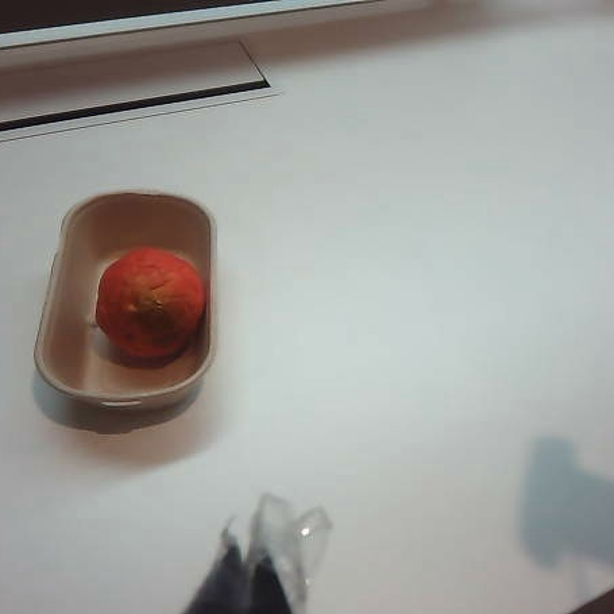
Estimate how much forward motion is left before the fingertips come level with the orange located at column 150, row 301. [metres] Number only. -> 0.291
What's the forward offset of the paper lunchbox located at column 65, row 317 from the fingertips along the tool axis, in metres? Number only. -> 0.311
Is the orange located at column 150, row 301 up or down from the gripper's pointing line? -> down
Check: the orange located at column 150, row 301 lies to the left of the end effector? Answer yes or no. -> yes
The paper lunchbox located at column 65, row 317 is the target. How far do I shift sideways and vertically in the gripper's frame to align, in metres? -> left by 0.160, down by 0.123
